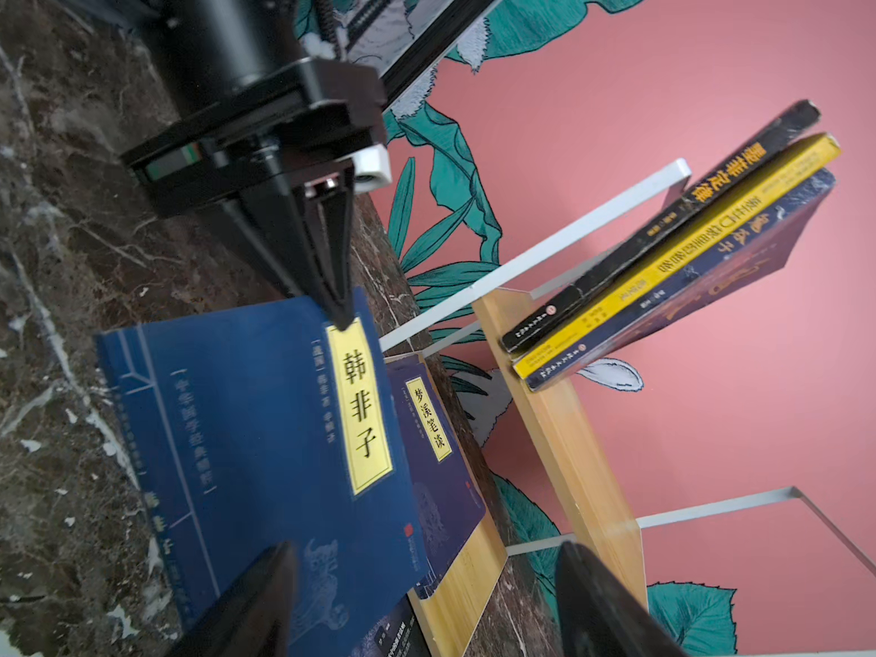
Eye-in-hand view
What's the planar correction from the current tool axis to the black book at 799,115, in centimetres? 20.7 to the right and 10.1 up
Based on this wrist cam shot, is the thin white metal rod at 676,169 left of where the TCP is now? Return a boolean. false
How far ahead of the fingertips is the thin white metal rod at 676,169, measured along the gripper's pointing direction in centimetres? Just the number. 19.2
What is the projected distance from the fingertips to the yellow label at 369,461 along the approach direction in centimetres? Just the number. 10.9
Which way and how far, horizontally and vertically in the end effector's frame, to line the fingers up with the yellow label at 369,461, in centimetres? 2.8 to the left and 6.7 down
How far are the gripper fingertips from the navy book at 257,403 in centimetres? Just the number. 10.7
